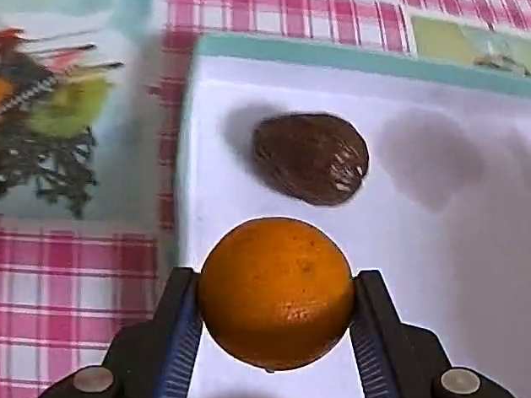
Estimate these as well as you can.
Carrying the white tray at (483, 163) to the orange at (277, 288) means a horizontal move to the left in the frame.
In image terms, the vertical direction the orange at (277, 288) must move to reach the white tray at (483, 163) is up.
the orange at (277, 288) is the destination; in depth from the camera, the white tray at (483, 163) goes closer
